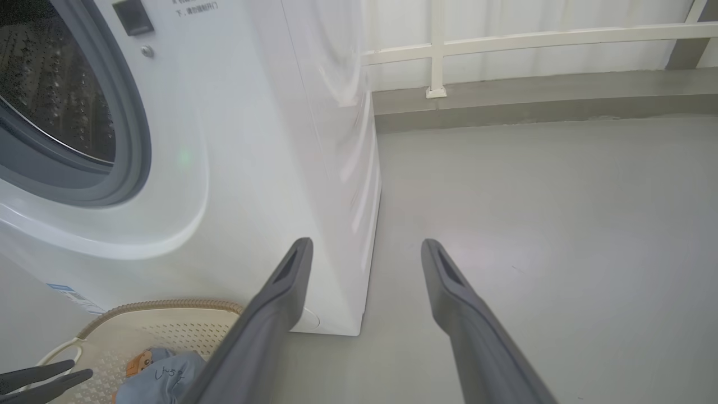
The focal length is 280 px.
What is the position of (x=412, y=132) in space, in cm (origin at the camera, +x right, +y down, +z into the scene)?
(19.8, -32.7, 98.6)

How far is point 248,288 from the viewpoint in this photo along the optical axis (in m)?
0.379

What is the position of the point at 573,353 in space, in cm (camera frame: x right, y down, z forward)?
(31.9, 19.2, 39.3)

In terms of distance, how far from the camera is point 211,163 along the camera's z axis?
0.788ft

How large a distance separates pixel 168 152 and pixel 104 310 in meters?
0.486

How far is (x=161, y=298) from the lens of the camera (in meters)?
0.442

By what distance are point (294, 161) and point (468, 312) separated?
0.626 feet

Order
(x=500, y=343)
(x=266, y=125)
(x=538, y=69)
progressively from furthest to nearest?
(x=538, y=69), (x=266, y=125), (x=500, y=343)

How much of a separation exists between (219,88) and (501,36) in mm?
1042

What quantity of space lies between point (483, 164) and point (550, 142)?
228 mm

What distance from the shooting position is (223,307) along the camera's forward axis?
39.1cm

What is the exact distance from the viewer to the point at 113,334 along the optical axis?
419 millimetres

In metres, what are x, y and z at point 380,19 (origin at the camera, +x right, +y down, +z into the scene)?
(0.081, -0.710, 0.945)

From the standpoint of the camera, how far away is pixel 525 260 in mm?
526

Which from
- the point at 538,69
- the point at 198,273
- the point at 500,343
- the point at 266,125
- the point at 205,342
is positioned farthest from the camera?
the point at 538,69

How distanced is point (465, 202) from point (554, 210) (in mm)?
189

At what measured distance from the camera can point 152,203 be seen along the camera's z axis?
31.9cm

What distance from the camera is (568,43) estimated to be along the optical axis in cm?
85.7

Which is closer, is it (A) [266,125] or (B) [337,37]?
(A) [266,125]

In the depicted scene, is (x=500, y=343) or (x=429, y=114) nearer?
(x=500, y=343)

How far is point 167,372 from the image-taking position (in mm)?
382

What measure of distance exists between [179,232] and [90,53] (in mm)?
194

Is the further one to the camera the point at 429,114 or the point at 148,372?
the point at 429,114
